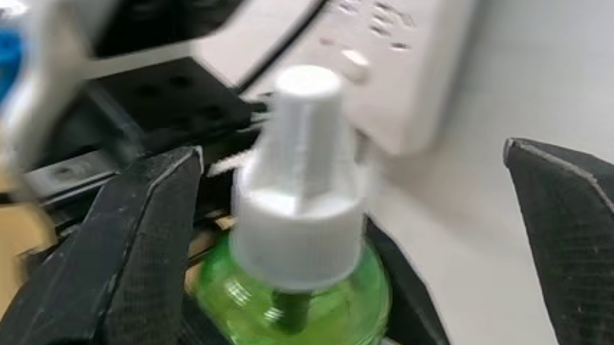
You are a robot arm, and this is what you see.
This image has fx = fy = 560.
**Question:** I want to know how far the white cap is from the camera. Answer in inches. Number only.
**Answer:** 4.5

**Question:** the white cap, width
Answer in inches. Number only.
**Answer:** 1.1

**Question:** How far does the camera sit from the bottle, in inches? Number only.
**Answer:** 4.8

